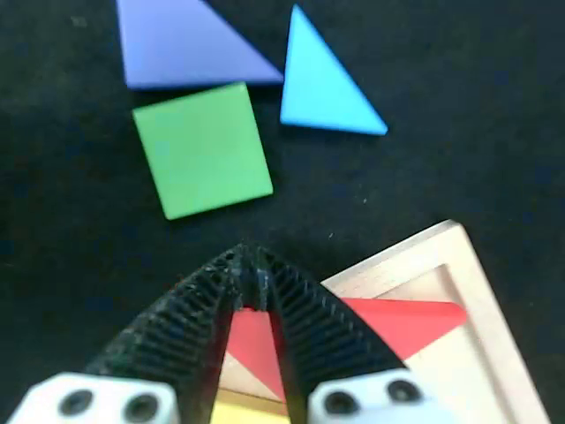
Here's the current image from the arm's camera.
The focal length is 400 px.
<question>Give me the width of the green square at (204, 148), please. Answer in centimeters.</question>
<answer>3.6 centimeters</answer>
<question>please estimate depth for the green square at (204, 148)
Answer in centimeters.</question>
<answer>12.7 centimeters</answer>
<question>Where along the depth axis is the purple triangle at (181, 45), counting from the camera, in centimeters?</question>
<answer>12.8 centimeters</answer>
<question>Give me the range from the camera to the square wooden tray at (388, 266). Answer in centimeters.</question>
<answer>14.2 centimeters</answer>
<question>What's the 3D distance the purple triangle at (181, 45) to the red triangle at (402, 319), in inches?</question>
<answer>4.6 inches</answer>
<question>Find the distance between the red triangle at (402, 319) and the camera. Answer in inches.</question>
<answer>5.4 inches</answer>
